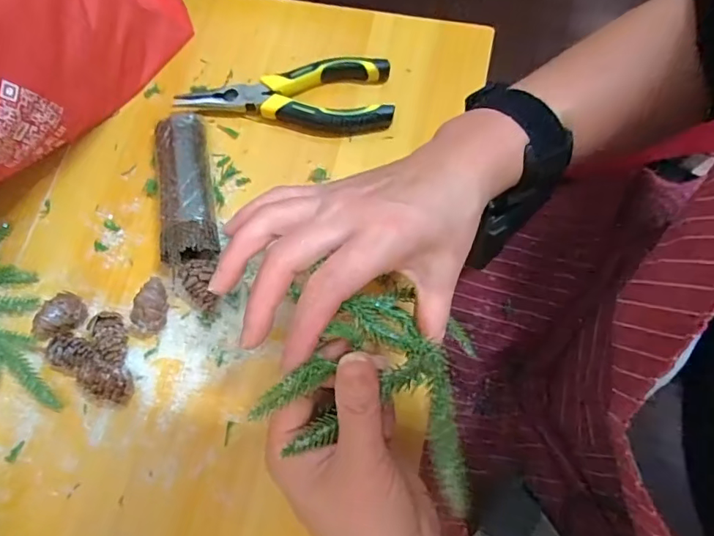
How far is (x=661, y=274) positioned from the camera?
0.24 meters

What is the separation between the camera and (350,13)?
0.41 meters

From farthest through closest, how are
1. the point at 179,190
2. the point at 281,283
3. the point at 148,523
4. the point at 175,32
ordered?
the point at 175,32 > the point at 179,190 > the point at 148,523 > the point at 281,283

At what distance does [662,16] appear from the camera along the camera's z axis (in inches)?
11.80

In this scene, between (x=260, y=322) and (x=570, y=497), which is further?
(x=570, y=497)

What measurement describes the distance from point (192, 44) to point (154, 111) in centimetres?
6.7

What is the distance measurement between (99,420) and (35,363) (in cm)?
5.7

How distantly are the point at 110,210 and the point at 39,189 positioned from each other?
0.06 m

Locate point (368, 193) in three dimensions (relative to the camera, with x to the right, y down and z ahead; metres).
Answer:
(0.005, -0.036, 0.239)

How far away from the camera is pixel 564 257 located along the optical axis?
1.222ft

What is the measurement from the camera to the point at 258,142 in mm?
364

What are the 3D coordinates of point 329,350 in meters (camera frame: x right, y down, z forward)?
(-0.013, 0.037, 0.223)

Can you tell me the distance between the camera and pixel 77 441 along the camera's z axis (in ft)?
0.96

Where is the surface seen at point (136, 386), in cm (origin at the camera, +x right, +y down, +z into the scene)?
(-14.1, 7.6, 30.4)

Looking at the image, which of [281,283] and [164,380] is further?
[164,380]

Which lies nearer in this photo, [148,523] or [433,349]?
[433,349]

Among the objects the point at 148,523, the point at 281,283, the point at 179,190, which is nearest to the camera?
the point at 281,283

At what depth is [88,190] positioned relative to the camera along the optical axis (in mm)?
352

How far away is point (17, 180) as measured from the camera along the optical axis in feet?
1.17

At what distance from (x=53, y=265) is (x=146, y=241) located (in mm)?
67

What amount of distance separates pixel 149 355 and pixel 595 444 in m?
0.29

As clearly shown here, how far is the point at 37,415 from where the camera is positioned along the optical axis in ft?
0.98

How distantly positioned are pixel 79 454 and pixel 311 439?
167 millimetres
